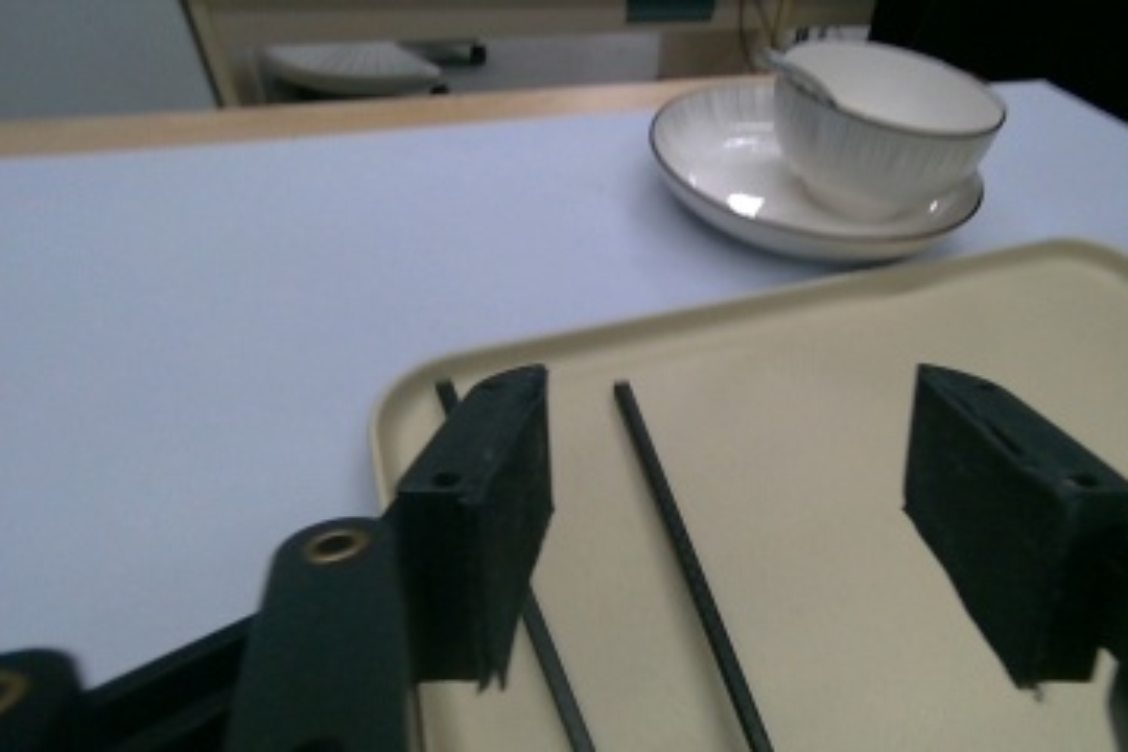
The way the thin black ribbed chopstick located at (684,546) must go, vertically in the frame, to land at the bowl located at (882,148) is up.
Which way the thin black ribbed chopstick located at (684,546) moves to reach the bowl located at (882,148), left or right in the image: right.
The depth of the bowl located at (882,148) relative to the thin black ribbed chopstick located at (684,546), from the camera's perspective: farther.
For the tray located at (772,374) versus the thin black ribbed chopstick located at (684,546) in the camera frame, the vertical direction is up.
